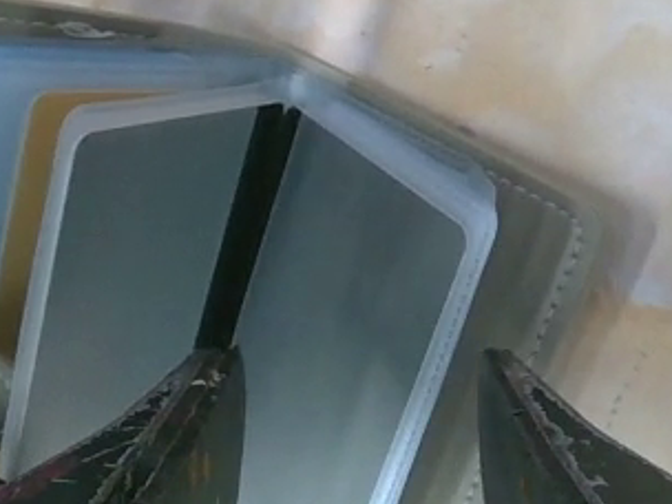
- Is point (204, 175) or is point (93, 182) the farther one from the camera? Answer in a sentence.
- Point (204, 175) is the farther one.
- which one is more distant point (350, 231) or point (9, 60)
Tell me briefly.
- point (350, 231)
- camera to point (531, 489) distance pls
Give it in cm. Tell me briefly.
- 9.7 centimeters from the camera.
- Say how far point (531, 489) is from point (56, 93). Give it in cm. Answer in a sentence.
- The distance is about 9.0 centimeters.
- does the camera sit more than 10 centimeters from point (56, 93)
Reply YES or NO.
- YES
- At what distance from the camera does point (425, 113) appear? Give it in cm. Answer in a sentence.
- It's roughly 17.1 centimeters from the lens.
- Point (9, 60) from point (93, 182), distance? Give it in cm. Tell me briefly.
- About 2.1 centimeters apart.
